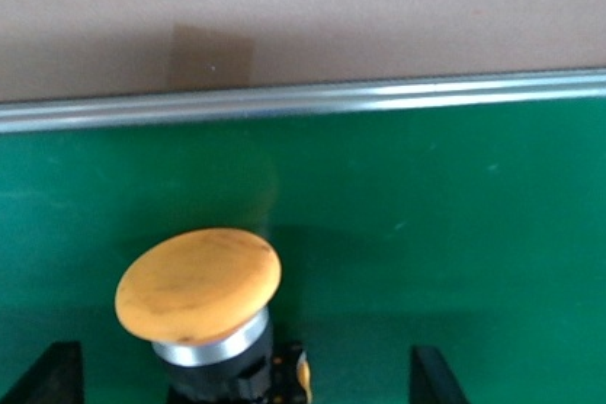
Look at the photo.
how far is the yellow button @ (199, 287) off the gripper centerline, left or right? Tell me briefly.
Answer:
11 mm to the left, approximately.
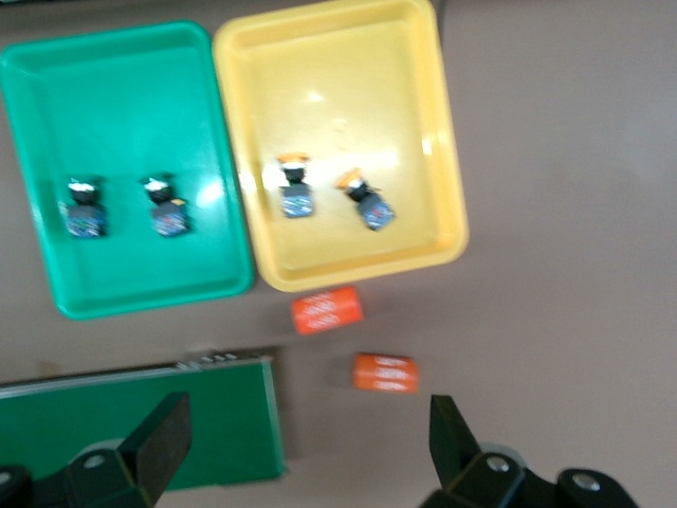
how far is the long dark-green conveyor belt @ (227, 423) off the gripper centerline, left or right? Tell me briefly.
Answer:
123 mm to the left, approximately.
